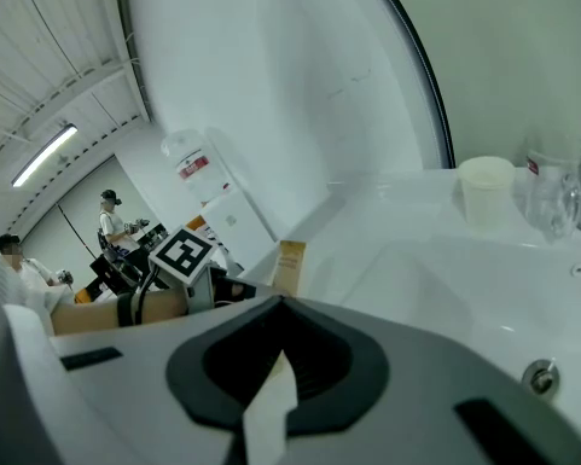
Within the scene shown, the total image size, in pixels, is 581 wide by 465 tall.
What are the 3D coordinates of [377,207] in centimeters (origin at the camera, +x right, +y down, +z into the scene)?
(18.2, -5.0, 35.8)

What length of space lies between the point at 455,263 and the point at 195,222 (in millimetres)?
3052

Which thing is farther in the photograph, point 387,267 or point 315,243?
point 315,243

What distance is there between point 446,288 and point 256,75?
0.619m

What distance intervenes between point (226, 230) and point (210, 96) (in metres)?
0.727

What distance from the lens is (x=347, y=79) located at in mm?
258

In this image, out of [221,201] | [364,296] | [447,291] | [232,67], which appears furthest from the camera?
[221,201]

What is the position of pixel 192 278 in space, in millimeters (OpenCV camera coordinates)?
(-111, 54, 195)

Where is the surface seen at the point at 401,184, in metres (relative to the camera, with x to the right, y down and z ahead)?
(0.217, -0.090, 0.315)

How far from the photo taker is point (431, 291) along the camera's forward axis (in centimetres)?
18.6

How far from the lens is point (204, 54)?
47.0cm

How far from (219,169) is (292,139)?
2.326ft

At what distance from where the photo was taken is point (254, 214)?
3.730ft

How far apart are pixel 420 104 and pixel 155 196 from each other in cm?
419.7

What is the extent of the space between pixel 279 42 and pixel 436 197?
1.496ft

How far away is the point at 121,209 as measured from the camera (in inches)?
118.07

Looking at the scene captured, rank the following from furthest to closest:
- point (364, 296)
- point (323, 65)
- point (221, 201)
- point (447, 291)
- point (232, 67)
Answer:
point (221, 201) > point (232, 67) > point (323, 65) > point (364, 296) > point (447, 291)

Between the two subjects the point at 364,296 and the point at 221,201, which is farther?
the point at 221,201

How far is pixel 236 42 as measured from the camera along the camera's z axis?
1.140 feet

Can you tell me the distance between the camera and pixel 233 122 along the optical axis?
0.669 metres

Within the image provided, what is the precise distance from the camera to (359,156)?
366 millimetres

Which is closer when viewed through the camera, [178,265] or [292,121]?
[178,265]

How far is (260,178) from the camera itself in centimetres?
84.0
